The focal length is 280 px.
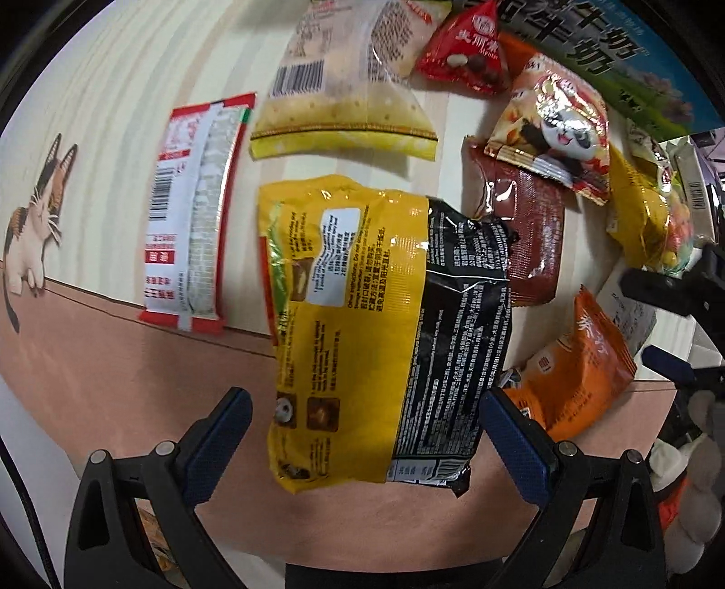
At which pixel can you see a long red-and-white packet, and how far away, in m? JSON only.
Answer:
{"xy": [193, 227], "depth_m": 0.128}

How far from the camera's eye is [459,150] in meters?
0.122

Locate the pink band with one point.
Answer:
[113, 385]

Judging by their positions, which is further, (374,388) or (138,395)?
(138,395)

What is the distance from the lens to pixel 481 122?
0.119 metres

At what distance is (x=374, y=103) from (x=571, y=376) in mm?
168

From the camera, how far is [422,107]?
0.389 feet

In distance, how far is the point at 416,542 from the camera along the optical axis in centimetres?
17.8

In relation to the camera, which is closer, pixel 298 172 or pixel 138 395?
pixel 298 172

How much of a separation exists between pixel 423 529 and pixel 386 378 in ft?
0.583

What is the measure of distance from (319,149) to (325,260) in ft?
0.207

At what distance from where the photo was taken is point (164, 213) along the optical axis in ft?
0.413

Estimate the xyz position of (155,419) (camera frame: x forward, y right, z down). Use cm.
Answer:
(15.1, -15.5, 8.4)

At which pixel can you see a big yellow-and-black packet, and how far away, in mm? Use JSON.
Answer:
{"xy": [376, 326], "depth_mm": 104}

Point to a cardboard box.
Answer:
(612, 50)

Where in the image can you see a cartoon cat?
[32, 227]

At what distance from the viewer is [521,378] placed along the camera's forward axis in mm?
130

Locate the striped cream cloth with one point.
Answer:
[113,91]

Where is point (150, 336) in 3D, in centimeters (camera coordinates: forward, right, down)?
(14.0, -13.8, 1.9)

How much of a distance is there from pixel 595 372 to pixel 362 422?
0.116 m

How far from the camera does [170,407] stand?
5.87 inches

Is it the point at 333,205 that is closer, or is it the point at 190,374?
the point at 333,205

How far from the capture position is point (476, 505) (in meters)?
0.173
